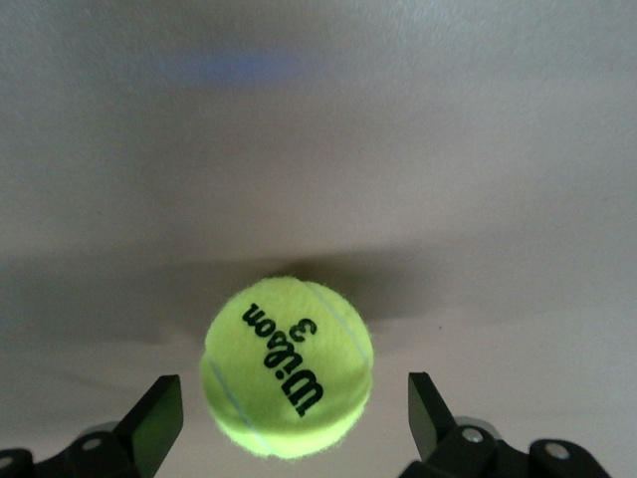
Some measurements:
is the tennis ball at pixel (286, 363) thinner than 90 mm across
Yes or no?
yes
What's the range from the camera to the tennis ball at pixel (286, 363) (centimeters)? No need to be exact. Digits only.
13
